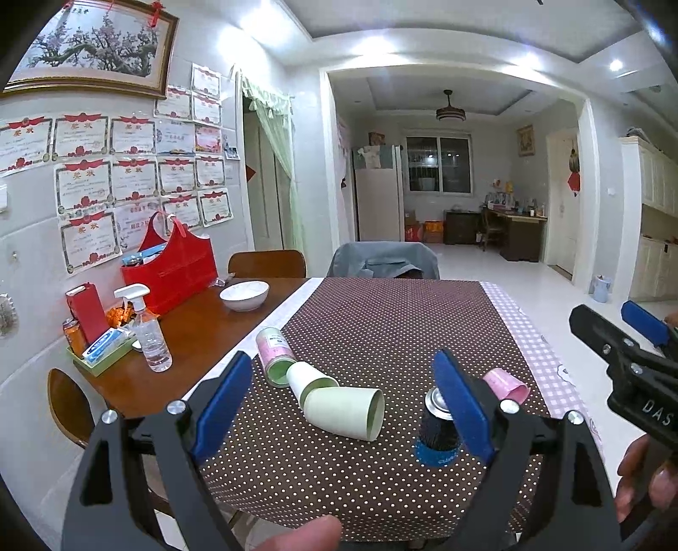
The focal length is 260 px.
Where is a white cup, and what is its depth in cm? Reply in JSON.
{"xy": [307, 379], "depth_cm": 38.8}
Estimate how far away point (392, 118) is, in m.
4.321
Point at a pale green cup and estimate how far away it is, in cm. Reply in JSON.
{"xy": [345, 411], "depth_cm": 31.9}
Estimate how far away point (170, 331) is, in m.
0.687
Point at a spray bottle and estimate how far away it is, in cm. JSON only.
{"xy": [148, 331], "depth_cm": 47.9}
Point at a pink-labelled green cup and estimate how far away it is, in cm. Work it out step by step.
Location: (276, 356)
Opposite edges: (260, 362), (293, 352)
Span in pixels = √((293 - 260)² + (362 - 352)²) = 34 px
Physical span ≈ 6.5 cm
Distance from the camera = focal length · physical span / span in pixels = 260 · 6.5 / 34 = 49.7 cm
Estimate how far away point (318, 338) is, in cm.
62.7
